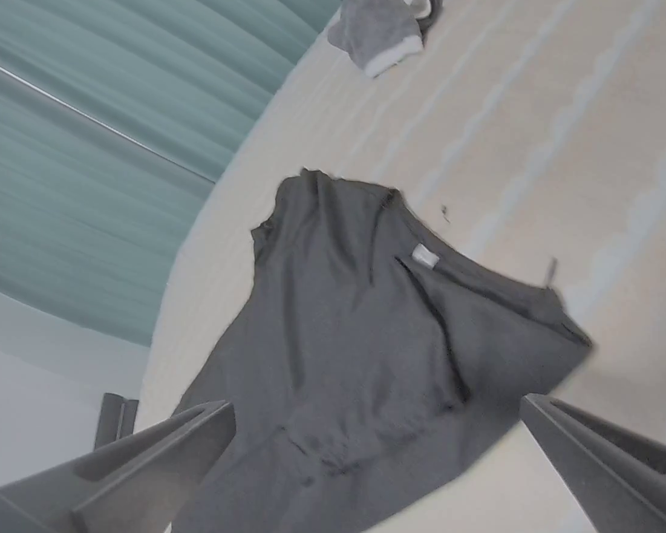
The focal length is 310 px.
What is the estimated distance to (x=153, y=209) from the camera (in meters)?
1.75

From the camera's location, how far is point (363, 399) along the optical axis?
19.3 centimetres

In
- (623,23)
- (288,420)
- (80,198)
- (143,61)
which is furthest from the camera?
(80,198)

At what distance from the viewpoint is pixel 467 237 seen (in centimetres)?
19.4

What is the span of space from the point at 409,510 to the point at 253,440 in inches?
7.84

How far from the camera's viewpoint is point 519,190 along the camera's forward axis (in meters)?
0.17

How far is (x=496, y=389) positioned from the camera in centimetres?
13.1

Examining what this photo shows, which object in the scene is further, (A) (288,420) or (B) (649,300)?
(A) (288,420)

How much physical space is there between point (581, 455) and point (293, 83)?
3.660ft

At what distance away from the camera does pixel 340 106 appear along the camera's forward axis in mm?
484

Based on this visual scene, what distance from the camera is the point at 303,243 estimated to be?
1.217 feet

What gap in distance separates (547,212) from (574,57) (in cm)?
13.3

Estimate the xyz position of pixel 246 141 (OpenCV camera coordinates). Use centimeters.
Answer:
(-35.3, -49.4, 118.7)

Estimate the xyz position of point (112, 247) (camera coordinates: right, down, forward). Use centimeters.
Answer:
(-144.5, -10.4, 183.5)

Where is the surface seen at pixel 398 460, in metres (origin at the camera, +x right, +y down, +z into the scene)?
(0.035, 0.109, 0.158)

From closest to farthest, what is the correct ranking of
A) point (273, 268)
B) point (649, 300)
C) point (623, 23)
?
point (649, 300) < point (623, 23) < point (273, 268)

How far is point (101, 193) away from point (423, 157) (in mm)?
2000

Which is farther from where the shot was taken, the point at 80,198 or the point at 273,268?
the point at 80,198

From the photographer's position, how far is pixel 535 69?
0.19 meters

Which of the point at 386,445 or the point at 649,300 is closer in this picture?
the point at 649,300

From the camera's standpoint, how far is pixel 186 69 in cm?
131.6

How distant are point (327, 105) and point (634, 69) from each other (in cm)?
50.0

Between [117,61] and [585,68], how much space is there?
6.047ft
